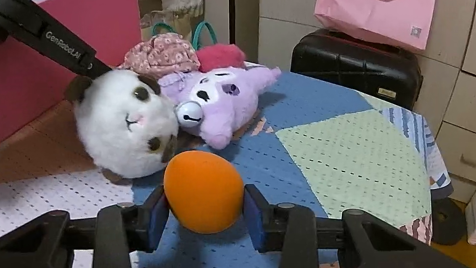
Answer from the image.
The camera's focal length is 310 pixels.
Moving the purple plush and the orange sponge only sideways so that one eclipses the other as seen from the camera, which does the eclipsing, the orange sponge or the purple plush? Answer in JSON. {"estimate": "the orange sponge"}
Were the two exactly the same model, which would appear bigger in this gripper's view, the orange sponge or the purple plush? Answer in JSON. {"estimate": "the orange sponge"}
